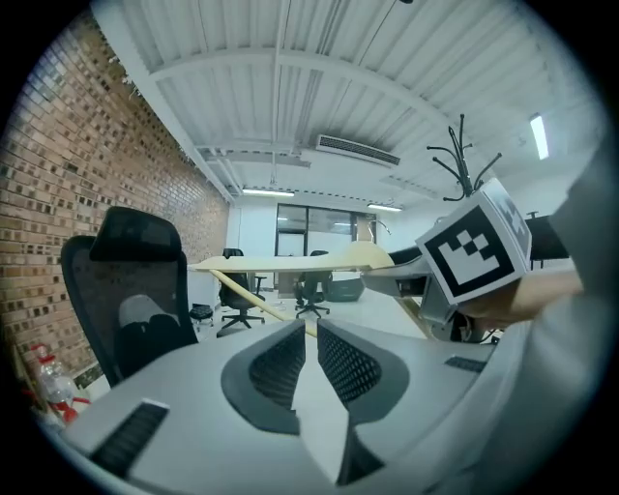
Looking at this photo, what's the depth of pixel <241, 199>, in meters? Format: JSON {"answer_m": 5.56}
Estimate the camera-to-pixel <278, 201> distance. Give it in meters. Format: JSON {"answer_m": 6.04}
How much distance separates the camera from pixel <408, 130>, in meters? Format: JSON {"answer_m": 2.15}
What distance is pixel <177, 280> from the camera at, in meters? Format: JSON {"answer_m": 0.65}
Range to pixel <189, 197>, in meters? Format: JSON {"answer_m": 2.53}
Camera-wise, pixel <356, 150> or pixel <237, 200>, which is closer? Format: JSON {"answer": "pixel <356, 150>"}
